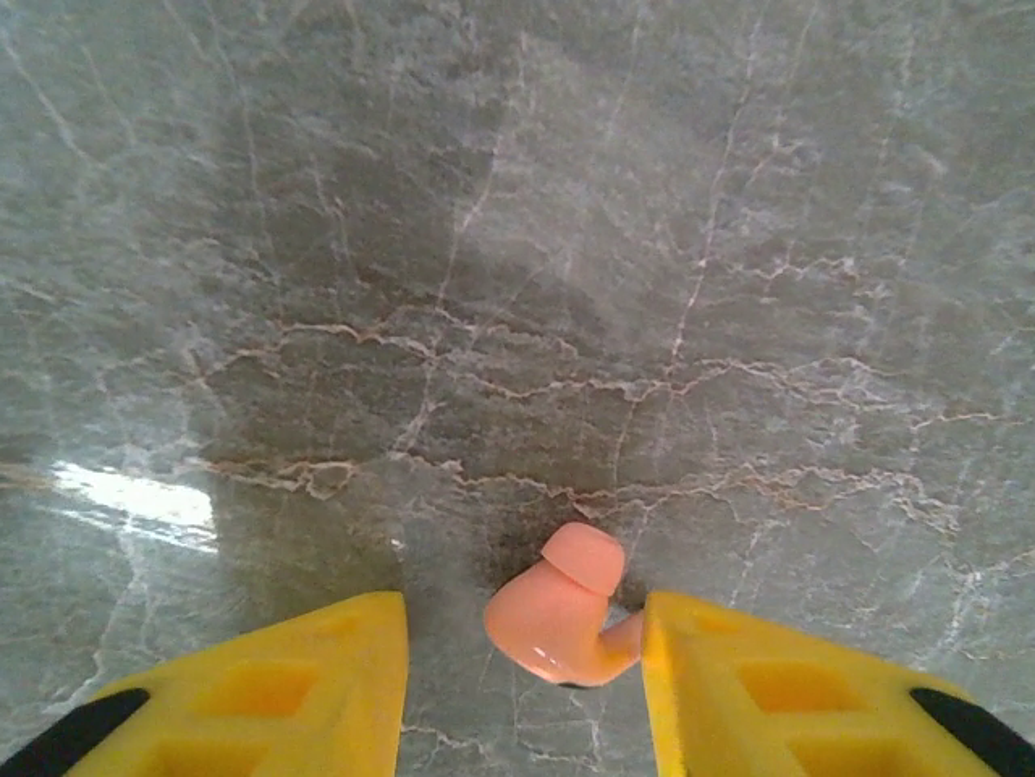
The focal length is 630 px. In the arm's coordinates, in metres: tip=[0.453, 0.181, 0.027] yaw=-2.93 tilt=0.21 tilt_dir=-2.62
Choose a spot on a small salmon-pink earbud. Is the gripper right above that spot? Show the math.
Small salmon-pink earbud: pixel (544, 619)
Where the gripper would land: (526, 621)
Gap right in the picture ~ 0.002 m
Gap up in the picture ~ 0.004 m
Picture right, in the arm's axes = (cos(yaw), sin(yaw)) = (cos(-2.93), sin(-2.93)) = (-0.978, -0.210)
Picture up, in the arm's axes = (-sin(yaw), cos(yaw)) = (0.210, -0.978)
Move = gap right * picture right + gap up * picture up = 0.002 * (-0.978, -0.210) + 0.004 * (0.210, -0.978) = (-0.001, -0.004) m
Target = tip + move = (0.453, 0.181) + (-0.001, -0.004) = (0.452, 0.177) m
Distance to move = sqrt((-0.001)**2 + (-0.004)**2) = 0.004 m
Lined up (within 0.02 m)? 0.004 < 0.02, so yes
